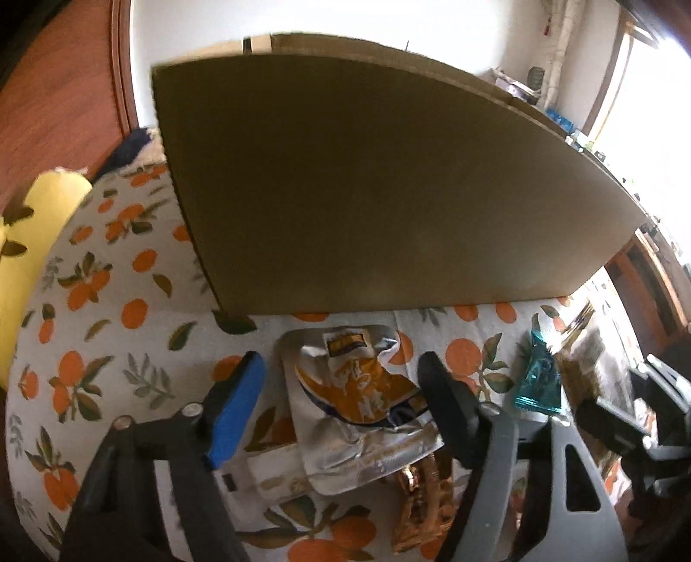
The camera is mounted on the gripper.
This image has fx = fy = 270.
Could you check which is nearer to the camera, point (317, 151) or point (435, 211)?
Answer: point (317, 151)
Kindly provide the distance between point (463, 161) and point (260, 141). Answer in mm. Number only.
Answer: 57
Point (138, 344) is how far from the camera? Answer in mm. Number only.
Answer: 113
